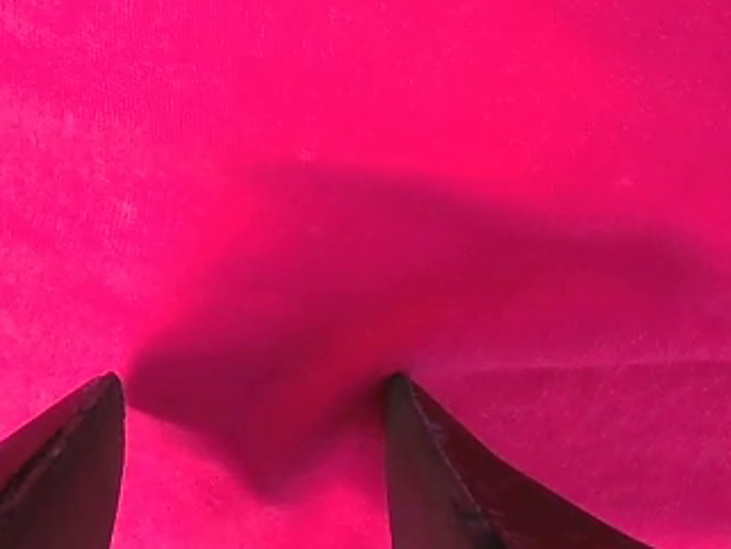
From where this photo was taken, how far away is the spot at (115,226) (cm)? around 13.7 cm
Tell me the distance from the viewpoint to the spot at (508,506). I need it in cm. around 9.1 cm
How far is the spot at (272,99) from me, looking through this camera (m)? around 0.126 m
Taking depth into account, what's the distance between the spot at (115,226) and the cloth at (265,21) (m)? around 0.040 m
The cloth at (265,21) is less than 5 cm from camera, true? no
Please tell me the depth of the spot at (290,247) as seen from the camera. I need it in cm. around 13.7 cm
